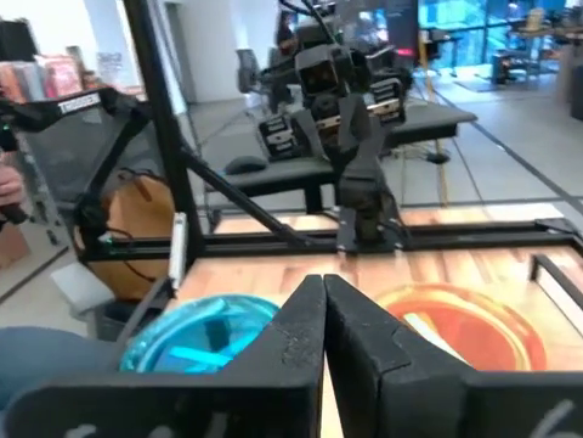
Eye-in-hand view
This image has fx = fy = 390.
sensor-to-orange plate seen at (468, 323) distance:
374 mm
real distance the orange plate seen at (468, 323) to point (80, 192):
769 mm
d(point (550, 226), point (115, 278)):
1043 mm
point (115, 278) depth value:
1070 mm
range to point (318, 174):
1076 mm
